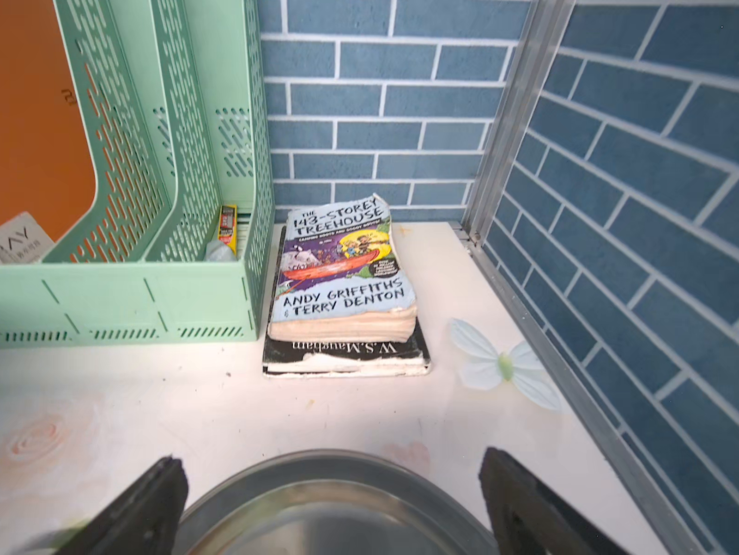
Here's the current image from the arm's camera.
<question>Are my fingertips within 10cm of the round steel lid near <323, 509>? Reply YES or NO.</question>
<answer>NO</answer>
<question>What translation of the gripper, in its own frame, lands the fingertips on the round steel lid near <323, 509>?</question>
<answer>left: 0.2cm, down: 12.7cm, forward: 6.1cm</answer>
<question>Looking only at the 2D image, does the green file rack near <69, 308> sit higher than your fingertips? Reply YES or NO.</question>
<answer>YES</answer>
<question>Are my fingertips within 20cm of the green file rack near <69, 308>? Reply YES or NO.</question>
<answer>NO</answer>
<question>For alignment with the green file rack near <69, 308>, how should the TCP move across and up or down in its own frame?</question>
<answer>left: 23.8cm, down: 5.6cm</answer>
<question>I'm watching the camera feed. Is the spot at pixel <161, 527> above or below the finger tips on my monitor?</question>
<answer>below</answer>
